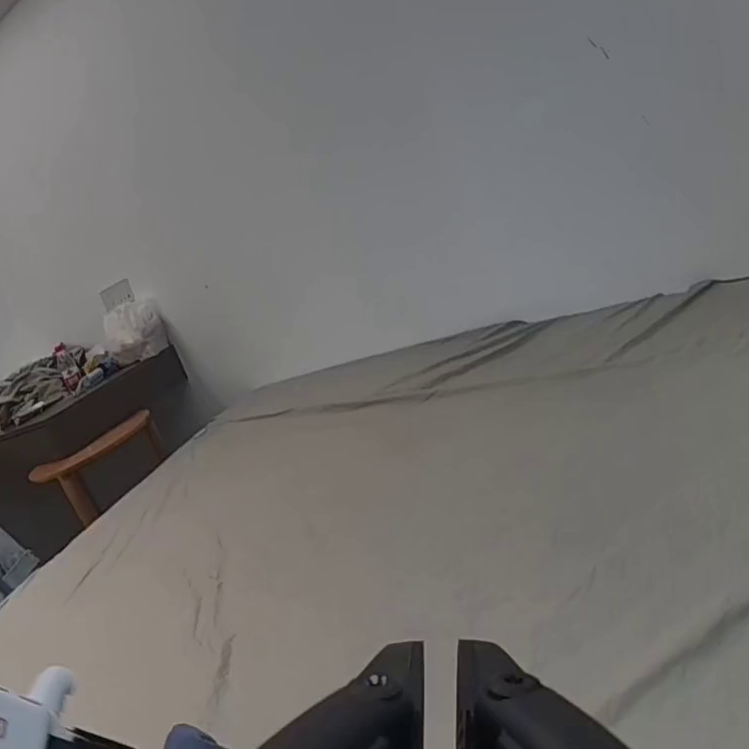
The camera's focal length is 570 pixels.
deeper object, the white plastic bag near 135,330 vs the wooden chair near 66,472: the white plastic bag
